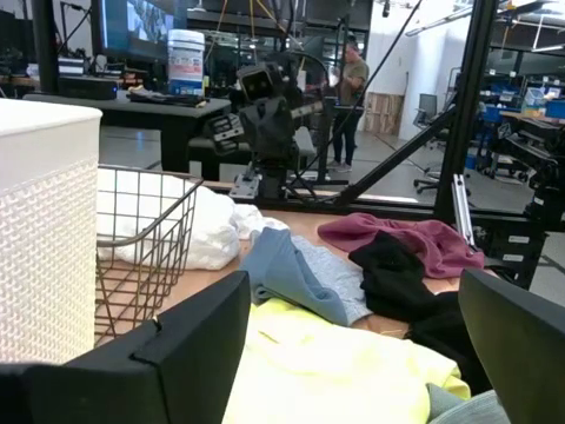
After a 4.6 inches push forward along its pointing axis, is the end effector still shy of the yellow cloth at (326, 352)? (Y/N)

Y.

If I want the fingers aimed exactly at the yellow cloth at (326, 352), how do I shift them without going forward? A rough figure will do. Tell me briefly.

Shift 0 inches left and 6 inches down.

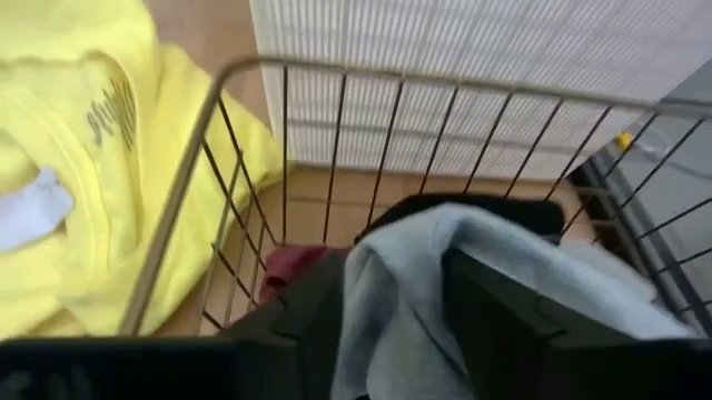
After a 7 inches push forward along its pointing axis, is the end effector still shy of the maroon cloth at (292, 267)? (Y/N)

N.

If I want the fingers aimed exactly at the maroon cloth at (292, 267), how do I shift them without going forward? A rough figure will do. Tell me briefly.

Shift 2 inches left and 2 inches down.

